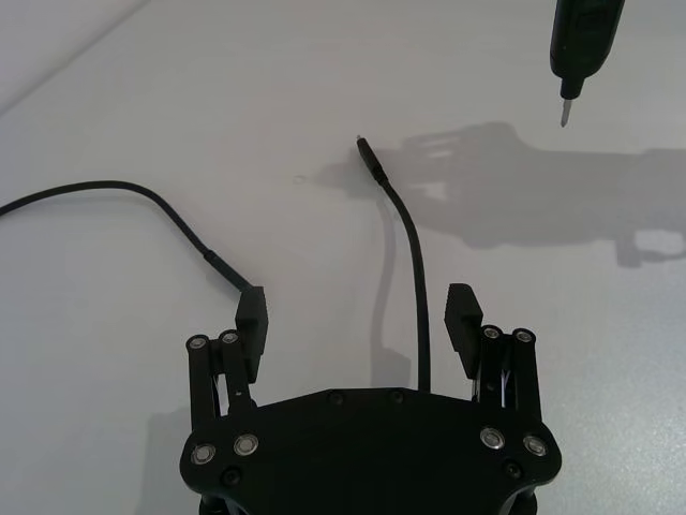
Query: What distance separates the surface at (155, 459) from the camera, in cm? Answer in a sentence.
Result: The range from the camera to the surface at (155, 459) is 16.2 cm.
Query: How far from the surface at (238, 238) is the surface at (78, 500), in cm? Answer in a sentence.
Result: Measured point to point, the surface at (78, 500) and the surface at (238, 238) are 13.0 cm apart.
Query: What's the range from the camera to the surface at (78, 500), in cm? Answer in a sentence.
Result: In camera coordinates, the surface at (78, 500) has a depth of 15.3 cm.
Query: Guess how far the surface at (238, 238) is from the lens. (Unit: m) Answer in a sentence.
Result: From where the picture was taken, the surface at (238, 238) is about 0.227 m away.
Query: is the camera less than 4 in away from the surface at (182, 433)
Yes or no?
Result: No
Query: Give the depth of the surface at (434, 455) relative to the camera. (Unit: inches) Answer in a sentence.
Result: Looking through the camera, the surface at (434, 455) is about 3.7 in away.
